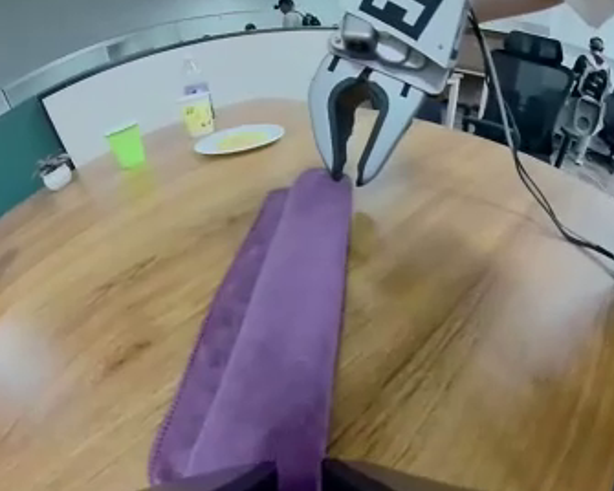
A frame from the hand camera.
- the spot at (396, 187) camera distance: 31.1 centimetres
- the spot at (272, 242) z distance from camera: 22.9 centimetres
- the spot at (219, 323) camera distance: 17.0 centimetres
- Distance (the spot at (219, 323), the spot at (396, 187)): 24.1 centimetres
